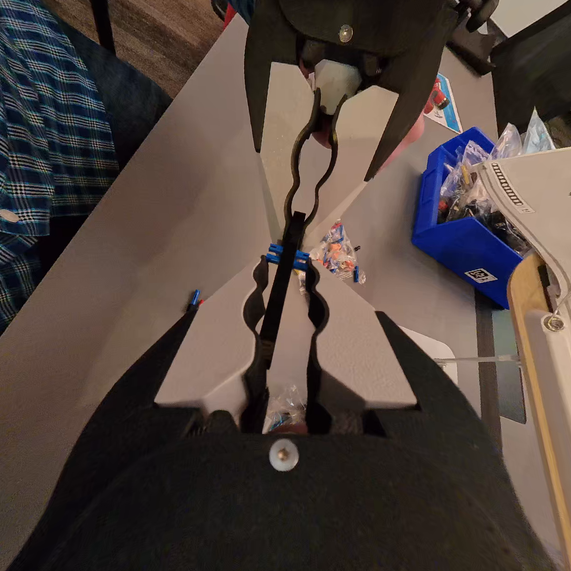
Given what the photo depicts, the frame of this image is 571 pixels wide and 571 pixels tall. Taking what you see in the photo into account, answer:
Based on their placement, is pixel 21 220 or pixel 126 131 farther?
pixel 126 131

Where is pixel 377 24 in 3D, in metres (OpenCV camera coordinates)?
(0.040, -0.114, 0.106)

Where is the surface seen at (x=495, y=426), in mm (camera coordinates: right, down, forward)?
(329, 221, 387)

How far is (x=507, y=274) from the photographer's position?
0.399 metres

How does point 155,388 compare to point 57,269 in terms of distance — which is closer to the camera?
point 155,388

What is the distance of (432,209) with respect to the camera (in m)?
0.388

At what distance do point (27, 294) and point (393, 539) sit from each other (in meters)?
0.331

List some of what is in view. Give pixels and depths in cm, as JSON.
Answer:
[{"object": "beam", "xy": [279, 295], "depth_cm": 12.7}, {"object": "blue bin", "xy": [464, 244], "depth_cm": 37.6}]

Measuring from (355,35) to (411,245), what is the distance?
0.366 metres

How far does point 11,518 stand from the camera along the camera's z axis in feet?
0.558

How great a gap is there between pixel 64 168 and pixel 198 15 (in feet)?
5.520

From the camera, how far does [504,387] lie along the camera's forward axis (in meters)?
0.422

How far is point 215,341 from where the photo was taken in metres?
0.080

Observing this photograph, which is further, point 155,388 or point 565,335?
point 565,335

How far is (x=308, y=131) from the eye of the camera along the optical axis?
13.4cm

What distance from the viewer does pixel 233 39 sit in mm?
380

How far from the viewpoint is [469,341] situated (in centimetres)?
41.7

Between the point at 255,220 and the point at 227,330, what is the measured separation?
248 mm
